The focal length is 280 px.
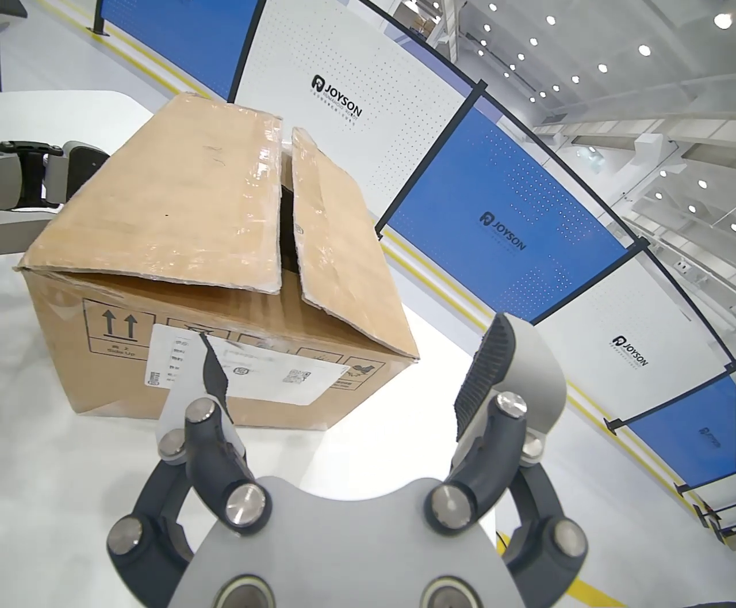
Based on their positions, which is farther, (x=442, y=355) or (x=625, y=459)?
(x=625, y=459)

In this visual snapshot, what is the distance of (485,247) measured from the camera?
2.050 meters

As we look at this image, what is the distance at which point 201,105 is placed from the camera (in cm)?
30.3

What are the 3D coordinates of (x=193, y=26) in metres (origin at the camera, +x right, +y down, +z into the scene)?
(-1.176, -1.935, 1.795)

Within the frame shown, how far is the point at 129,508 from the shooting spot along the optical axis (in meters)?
0.207

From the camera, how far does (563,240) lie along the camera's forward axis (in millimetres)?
1866

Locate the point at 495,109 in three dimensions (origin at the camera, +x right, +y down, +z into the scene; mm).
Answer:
(813, -1160, 1634)

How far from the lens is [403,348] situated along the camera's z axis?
213 millimetres

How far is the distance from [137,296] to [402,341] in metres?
0.168

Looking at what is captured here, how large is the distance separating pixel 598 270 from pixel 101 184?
2.507 meters

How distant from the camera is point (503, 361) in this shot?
8.7 centimetres

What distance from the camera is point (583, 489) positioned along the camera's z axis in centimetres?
160.2

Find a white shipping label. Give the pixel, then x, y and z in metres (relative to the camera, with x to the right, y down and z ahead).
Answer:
(248, 369), at (-0.081, 0.048, 0.200)

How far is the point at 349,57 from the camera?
1.700 metres

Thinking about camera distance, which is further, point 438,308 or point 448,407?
point 438,308

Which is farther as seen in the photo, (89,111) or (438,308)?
(438,308)

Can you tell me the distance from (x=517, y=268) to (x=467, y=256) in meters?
0.369

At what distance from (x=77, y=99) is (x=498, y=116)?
1.964m
